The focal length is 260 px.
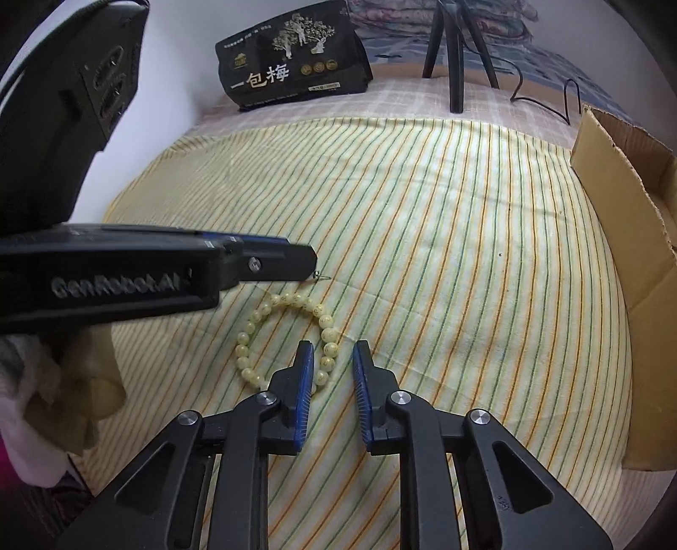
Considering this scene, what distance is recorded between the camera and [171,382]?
0.469 feet

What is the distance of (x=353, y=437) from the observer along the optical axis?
104mm

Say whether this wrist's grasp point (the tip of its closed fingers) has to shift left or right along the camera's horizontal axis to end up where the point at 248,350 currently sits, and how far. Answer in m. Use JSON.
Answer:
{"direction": "left", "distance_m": 0.050}

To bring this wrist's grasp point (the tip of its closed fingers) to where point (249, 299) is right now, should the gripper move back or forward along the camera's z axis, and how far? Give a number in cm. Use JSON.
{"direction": "forward", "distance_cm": 2.8}

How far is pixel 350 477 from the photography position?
9.5 cm

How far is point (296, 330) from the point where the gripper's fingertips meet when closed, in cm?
2.5

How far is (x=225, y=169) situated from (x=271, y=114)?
134mm

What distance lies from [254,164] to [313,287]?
16.8 cm

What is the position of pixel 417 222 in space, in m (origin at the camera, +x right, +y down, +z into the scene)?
(0.052, -0.037, 0.153)

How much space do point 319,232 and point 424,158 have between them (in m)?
0.10

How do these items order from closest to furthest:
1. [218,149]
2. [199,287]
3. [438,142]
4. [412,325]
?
[199,287] → [412,325] → [438,142] → [218,149]

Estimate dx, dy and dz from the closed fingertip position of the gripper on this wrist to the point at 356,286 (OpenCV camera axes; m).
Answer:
(0.011, -0.034, 0.013)

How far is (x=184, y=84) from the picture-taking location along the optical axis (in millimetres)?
350

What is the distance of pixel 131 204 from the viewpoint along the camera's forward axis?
0.966 feet

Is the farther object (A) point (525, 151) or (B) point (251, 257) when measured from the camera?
(A) point (525, 151)

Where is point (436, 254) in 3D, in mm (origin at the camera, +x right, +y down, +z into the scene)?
(58, -15, 138)

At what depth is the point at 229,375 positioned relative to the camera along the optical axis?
136mm

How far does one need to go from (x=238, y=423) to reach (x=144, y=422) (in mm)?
144

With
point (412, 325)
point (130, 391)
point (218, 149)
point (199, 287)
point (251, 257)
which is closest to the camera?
point (199, 287)

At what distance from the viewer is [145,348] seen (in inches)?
6.39

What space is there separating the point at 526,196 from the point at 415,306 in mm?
122

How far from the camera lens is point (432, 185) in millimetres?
164

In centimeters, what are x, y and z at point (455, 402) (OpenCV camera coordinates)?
(5.5, 5.5, 10.0)

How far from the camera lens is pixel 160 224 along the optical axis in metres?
0.24

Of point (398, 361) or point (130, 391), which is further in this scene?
point (130, 391)

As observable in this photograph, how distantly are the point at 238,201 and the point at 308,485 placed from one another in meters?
0.22

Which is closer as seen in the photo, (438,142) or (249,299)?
(249,299)
